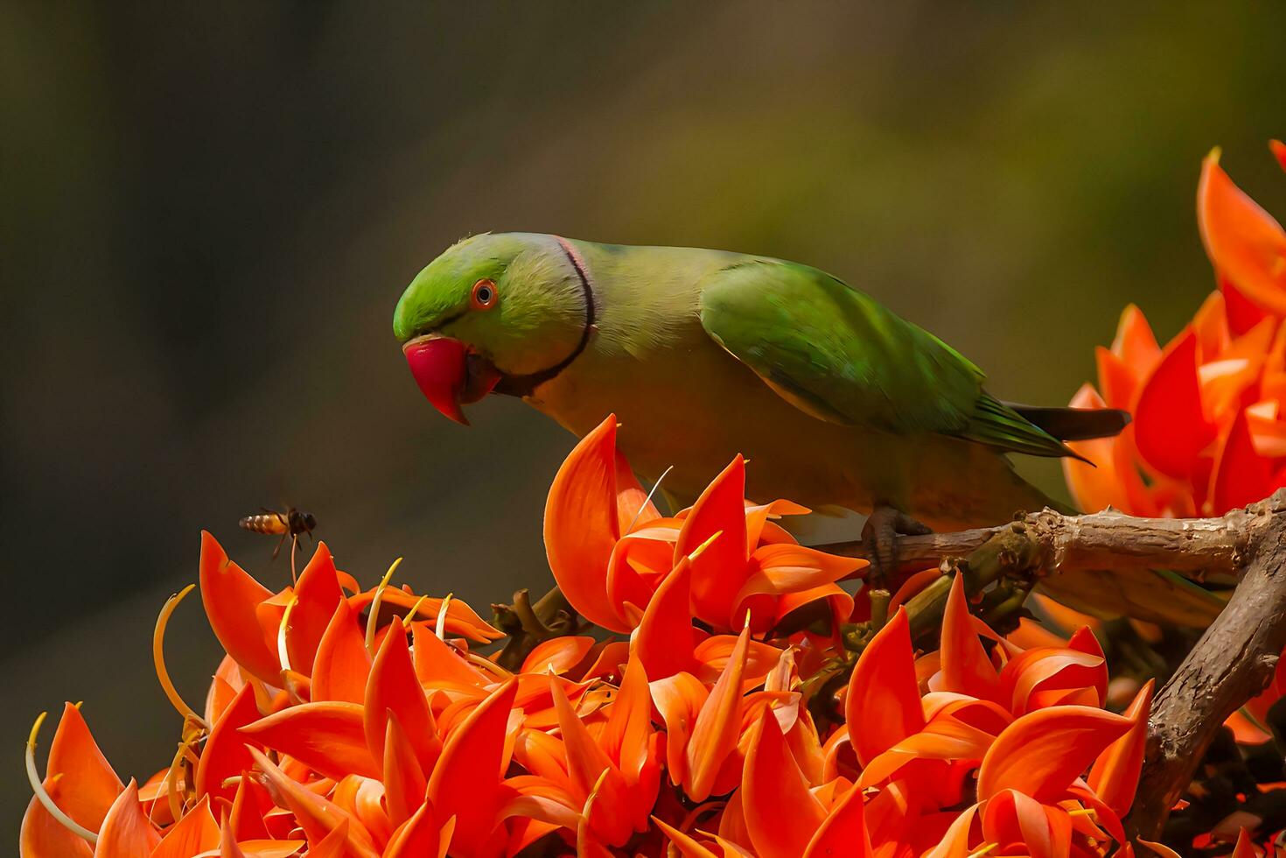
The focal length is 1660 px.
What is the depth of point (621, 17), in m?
0.790
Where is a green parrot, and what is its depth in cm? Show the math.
Pixel: (735, 381)
Opposite edges: (413, 284), (1152, 594)
Span in pixels = sqrt((1152 - 413)^2 + (594 - 284)^2) = 801 px
True span: about 28.5 cm
Depth = focal length * true span / span in pixels = 1660 * 28.5 / 801 = 59.1 cm
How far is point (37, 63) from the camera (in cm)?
75.6
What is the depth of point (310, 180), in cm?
78.7
